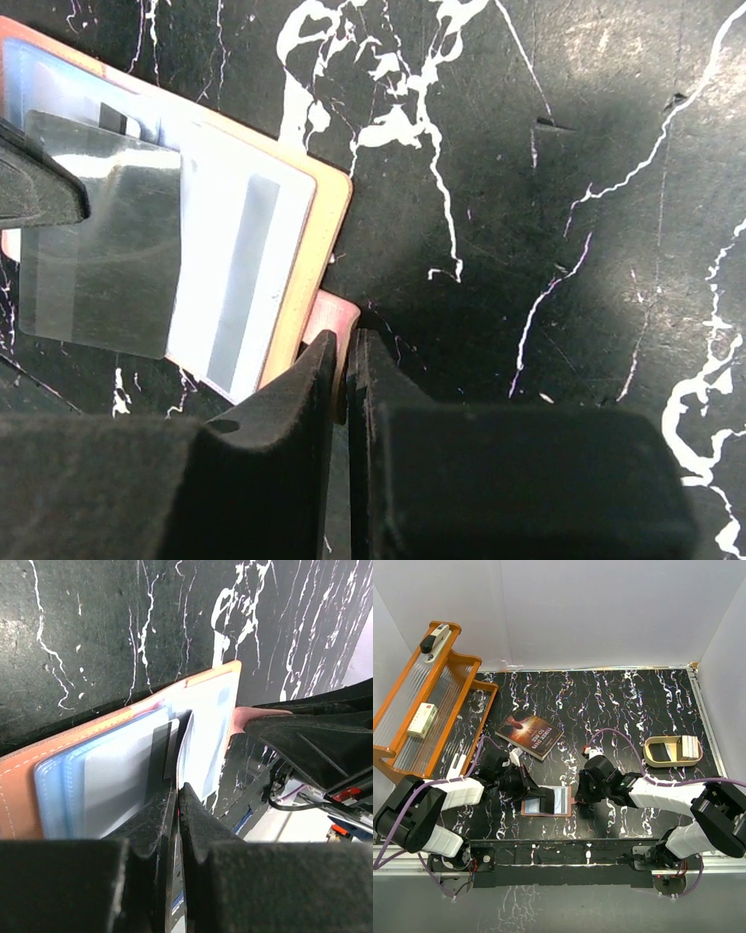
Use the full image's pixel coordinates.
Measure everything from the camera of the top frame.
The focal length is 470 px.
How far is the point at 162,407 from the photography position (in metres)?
0.214

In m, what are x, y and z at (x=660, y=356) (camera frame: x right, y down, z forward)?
(0.075, 0.020, 0.122)

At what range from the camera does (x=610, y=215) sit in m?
0.117

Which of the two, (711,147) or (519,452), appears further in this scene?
(711,147)

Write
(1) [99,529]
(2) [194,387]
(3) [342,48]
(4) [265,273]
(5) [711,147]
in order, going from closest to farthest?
(1) [99,529] < (5) [711,147] < (3) [342,48] < (4) [265,273] < (2) [194,387]

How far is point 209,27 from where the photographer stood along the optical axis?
0.147 meters

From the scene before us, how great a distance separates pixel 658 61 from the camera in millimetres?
104

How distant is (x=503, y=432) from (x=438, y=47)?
0.112 meters

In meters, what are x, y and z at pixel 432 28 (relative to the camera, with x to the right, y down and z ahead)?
(0.015, -0.065, 0.121)

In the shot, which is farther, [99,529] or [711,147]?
[711,147]

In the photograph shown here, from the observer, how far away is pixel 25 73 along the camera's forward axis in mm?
173

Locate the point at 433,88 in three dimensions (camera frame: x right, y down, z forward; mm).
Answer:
(16, -51, 125)

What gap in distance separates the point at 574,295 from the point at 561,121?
0.147ft

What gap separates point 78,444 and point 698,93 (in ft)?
0.419

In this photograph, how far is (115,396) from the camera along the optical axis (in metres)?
0.227

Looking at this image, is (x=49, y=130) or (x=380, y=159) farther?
(x=49, y=130)

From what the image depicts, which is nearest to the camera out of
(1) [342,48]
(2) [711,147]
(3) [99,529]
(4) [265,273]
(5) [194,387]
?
(3) [99,529]

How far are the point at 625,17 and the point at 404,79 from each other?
53 mm

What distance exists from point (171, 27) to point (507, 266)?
132mm

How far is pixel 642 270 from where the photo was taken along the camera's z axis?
0.386 ft

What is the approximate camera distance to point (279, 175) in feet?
0.483

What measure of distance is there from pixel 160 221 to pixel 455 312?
4.28 inches

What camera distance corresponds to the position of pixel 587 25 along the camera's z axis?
10.8 centimetres
